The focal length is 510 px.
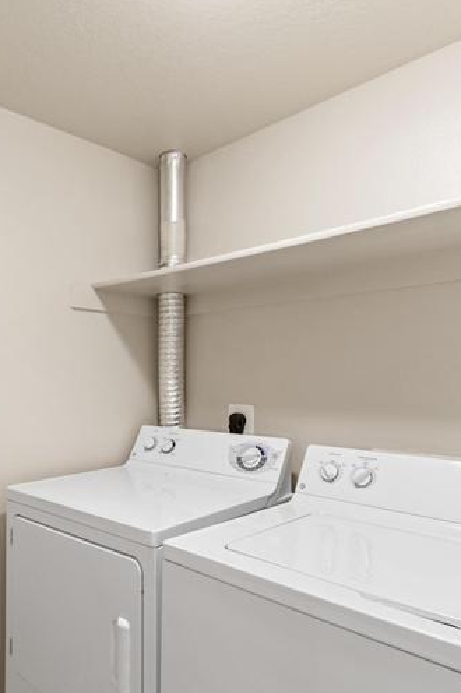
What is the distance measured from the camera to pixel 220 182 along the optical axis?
2.19m

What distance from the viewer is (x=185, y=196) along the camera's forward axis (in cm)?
227

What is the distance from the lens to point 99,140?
2.09 m

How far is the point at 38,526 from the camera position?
1.46 metres

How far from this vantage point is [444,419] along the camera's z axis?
5.14 ft

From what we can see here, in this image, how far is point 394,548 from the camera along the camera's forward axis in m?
1.16

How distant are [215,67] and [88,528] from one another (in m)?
1.45

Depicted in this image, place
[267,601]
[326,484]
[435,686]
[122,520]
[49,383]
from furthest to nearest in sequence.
1. [49,383]
2. [326,484]
3. [122,520]
4. [267,601]
5. [435,686]

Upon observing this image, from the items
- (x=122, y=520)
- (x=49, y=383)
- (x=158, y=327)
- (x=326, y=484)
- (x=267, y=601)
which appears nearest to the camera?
(x=267, y=601)

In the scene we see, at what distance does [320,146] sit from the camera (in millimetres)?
1888

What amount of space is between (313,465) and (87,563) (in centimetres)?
73

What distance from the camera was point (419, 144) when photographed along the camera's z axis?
1660 mm

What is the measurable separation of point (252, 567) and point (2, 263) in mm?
1373

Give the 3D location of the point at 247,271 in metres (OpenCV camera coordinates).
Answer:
(0.06, -0.25, 1.80)

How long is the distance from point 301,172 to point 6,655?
198 cm

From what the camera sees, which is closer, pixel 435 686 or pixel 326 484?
pixel 435 686

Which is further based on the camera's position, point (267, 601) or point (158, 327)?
point (158, 327)

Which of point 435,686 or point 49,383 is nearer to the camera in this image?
point 435,686

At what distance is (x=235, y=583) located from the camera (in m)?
0.99

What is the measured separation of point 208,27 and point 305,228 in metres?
0.71

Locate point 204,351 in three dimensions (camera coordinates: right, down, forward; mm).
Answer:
(-116, 25, 2193)

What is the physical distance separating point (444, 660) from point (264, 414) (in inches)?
49.7

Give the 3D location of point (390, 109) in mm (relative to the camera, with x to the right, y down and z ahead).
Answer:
(502, -748, 1726)
